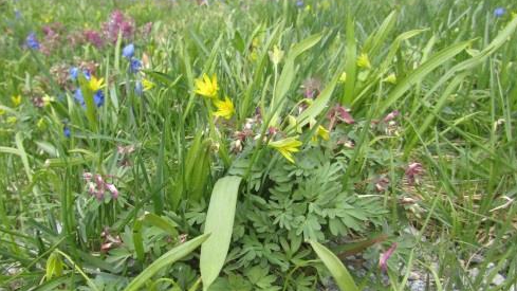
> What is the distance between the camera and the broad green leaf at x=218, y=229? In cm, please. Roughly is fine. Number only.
43
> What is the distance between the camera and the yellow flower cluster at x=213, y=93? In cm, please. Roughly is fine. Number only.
54
